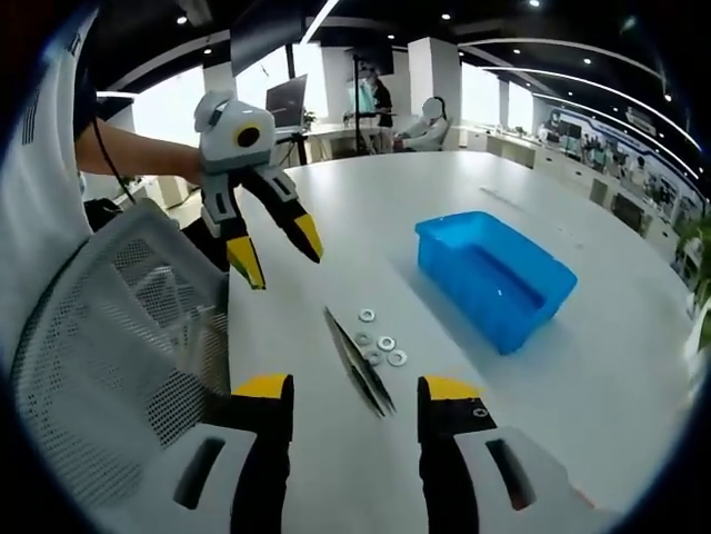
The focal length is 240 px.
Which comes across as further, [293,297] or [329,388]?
[293,297]

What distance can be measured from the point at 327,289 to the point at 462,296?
0.143 metres

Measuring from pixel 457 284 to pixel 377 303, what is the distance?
0.273 ft

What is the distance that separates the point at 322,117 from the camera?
346.1cm

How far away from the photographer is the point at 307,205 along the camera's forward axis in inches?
17.90

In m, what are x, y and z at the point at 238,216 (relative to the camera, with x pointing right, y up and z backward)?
(-0.108, 0.050, -0.190)

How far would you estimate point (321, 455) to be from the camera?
123mm

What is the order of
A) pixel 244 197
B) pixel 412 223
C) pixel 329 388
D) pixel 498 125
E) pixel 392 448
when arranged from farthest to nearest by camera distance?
pixel 498 125 > pixel 244 197 > pixel 412 223 > pixel 329 388 > pixel 392 448

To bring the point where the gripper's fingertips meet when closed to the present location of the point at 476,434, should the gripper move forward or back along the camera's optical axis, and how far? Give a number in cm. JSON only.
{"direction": "back", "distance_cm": 6.9}

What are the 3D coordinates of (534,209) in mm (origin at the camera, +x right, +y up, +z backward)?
(414, 144, -421)

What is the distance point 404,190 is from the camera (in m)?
0.493

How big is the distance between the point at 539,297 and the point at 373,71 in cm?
205.1

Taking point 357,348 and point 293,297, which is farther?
point 293,297

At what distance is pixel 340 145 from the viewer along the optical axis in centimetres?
251.4

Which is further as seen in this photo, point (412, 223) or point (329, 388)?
point (412, 223)

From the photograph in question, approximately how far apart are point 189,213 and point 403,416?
3551mm

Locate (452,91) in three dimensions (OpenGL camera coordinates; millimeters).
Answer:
(1760, 3324, -3142)

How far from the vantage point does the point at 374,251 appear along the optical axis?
0.309 meters

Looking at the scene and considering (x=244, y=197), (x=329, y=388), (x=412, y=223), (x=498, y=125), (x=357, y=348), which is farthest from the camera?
(x=498, y=125)

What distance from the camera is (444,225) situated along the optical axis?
0.882ft

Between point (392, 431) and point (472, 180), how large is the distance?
0.636 meters

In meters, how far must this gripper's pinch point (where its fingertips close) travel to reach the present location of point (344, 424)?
0.052

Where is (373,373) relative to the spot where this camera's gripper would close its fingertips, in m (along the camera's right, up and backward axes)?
(0.009, -0.019, -0.050)

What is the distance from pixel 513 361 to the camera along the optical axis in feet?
0.548

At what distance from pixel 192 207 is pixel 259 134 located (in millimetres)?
3607

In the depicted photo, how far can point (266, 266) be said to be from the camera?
29.7 centimetres

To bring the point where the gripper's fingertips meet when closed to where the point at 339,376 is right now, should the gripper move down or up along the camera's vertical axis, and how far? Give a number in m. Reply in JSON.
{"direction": "down", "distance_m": 0.022}
